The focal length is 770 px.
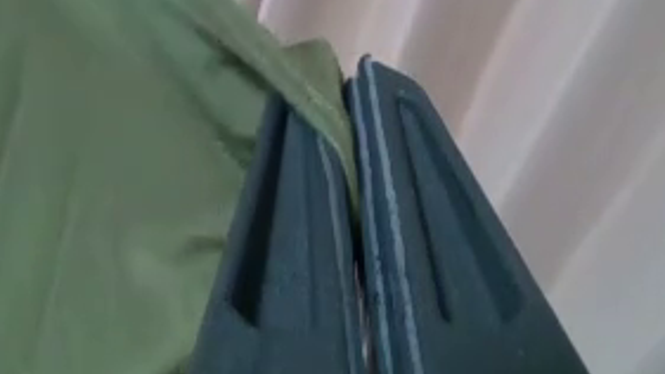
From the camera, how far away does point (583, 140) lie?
0.815 metres

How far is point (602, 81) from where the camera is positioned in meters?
0.775

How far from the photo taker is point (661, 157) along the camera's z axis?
2.562ft

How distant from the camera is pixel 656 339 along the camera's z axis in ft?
2.879

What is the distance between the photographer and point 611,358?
3.019ft

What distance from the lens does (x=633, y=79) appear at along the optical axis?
0.758 m

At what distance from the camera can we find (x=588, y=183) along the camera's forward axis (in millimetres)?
834

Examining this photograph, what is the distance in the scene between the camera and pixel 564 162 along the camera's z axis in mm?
838

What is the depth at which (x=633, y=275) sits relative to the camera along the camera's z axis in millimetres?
858
